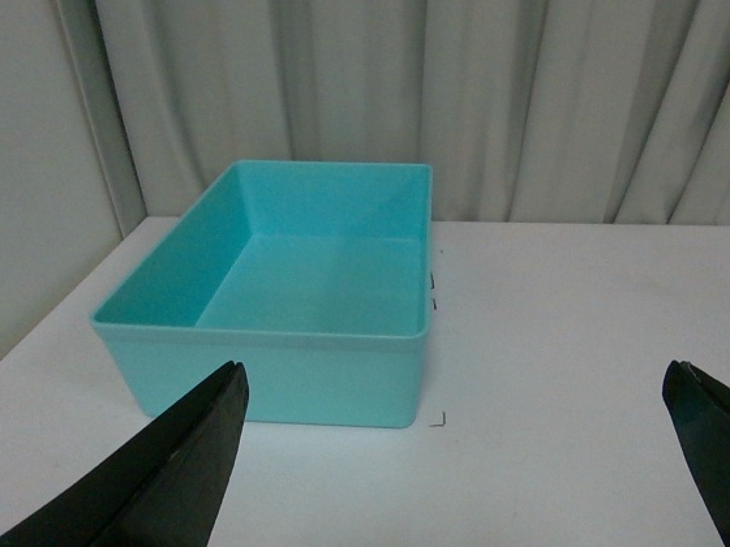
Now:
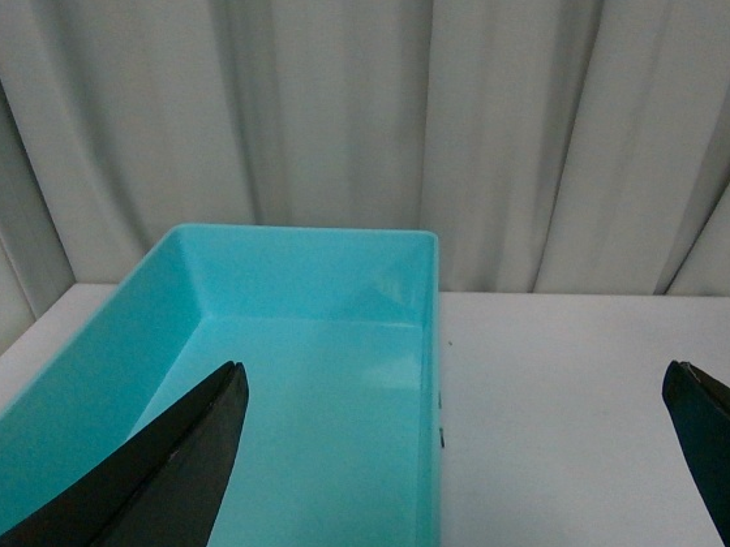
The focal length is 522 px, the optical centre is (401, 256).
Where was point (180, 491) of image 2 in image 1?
on the gripper
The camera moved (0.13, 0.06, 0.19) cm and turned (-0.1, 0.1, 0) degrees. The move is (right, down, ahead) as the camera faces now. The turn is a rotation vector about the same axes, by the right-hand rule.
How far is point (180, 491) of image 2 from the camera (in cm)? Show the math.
In image 1: it moves with the camera, so can't triangulate
Depth: about 7.6 cm
